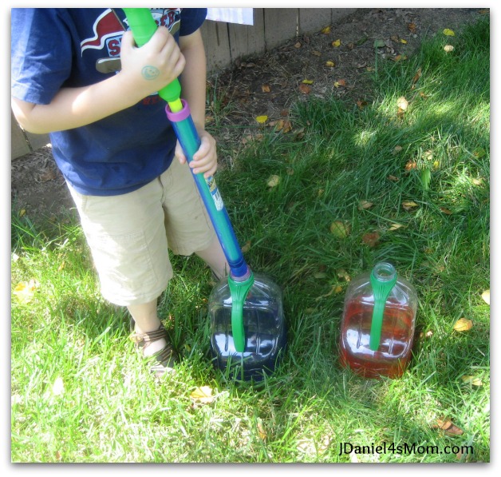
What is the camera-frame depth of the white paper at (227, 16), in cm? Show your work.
Edges: (206, 16), (253, 16)
True size across the view ≈ 19.2 cm
Size in the image = 253 - 206 = 47 px
Focal length ≈ 550 px
Depth = focal length · true size / size in the image = 550 · 19.2 / 47 = 224.7 cm
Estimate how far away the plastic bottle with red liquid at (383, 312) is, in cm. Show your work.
Edges: (387, 262), (371, 377)
True size across the view ≈ 37.1 cm
Size in the image = √((387 - 371)² + (377 - 262)²) = 116 px
Depth = focal length · true size / size in the image = 550 · 37.1 / 116 = 175.9 cm
